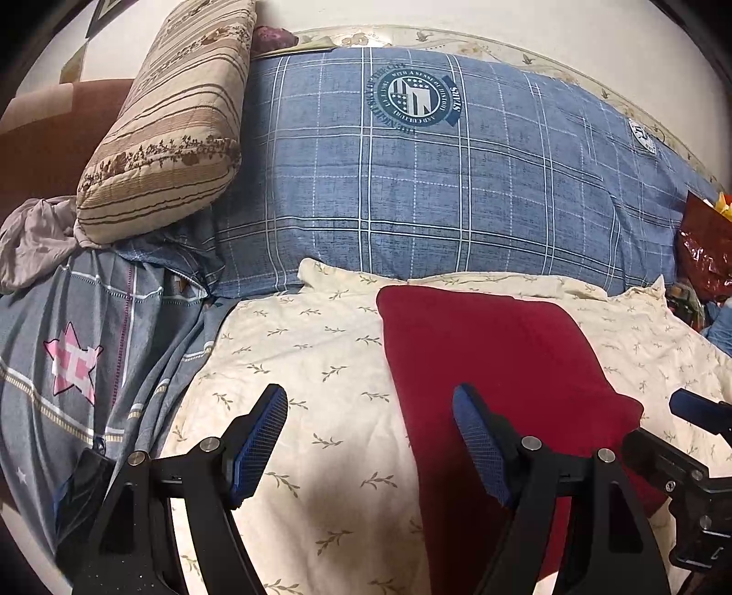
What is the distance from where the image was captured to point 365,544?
5.52 inches

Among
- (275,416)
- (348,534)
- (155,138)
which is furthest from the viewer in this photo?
(155,138)

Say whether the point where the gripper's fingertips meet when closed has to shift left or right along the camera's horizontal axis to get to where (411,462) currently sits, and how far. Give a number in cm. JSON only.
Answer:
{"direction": "right", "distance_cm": 3.2}

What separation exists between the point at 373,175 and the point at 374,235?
99mm

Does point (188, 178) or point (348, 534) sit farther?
point (188, 178)

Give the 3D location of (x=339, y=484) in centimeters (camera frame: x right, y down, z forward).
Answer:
(-2.1, 12.5, 17.8)

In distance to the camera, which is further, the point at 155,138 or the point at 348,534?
the point at 155,138

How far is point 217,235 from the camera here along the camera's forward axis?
1.435 feet

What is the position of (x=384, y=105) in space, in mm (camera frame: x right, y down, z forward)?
(26, -351, 388)

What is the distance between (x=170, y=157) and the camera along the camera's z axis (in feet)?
0.762

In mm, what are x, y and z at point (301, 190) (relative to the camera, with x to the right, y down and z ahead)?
(-109, -199, 422)

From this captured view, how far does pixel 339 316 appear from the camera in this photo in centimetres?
36.7

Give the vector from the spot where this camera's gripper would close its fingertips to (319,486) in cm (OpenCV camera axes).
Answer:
(-3.6, 9.2, 4.5)

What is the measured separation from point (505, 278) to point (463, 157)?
214 millimetres

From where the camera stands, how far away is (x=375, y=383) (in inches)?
10.23

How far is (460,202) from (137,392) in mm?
531

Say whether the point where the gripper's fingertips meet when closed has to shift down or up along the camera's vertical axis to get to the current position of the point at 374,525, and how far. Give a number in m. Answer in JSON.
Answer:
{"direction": "down", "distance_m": 0.110}

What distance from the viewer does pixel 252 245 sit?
0.443 meters

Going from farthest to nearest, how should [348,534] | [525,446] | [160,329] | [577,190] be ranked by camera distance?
[577,190], [160,329], [348,534], [525,446]

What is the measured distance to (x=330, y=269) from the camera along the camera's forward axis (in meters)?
0.442

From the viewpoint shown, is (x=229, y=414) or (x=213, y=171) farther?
(x=213, y=171)

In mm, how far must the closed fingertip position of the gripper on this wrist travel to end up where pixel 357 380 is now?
138

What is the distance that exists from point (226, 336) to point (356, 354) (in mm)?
183

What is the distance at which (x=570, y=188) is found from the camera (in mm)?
405

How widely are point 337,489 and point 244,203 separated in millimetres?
446

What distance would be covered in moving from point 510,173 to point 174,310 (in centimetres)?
60.3

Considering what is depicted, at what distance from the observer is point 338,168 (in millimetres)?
415
